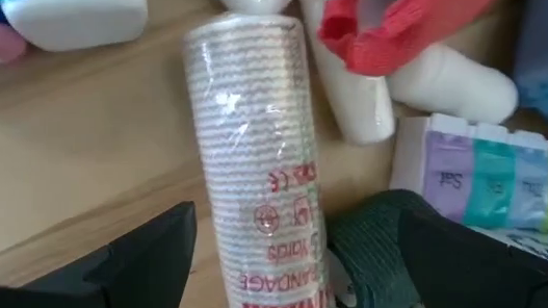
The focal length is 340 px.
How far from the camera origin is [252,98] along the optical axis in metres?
0.127

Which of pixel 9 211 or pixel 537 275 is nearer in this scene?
pixel 537 275

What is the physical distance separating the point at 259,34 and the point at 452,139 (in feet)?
0.380

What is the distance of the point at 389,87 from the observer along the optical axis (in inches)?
6.68

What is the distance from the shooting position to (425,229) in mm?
90

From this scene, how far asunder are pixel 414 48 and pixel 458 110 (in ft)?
0.194

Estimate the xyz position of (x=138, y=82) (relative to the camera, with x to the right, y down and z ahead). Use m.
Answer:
(-0.057, -0.030, 0.139)

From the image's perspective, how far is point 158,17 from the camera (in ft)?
0.456

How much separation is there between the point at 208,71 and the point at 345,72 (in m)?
0.064

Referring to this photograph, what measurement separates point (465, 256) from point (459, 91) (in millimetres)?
119

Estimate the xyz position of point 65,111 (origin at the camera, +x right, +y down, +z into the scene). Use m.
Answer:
(-0.083, -0.017, 0.130)

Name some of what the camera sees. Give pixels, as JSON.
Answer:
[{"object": "clear-wrapped white bandage roll", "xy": [259, 177]}]

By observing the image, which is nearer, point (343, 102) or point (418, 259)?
point (418, 259)

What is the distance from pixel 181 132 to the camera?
0.482 ft

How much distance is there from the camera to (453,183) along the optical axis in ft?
0.571

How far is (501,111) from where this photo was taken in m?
0.186

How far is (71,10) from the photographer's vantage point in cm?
9.3

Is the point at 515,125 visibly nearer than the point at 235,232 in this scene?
No
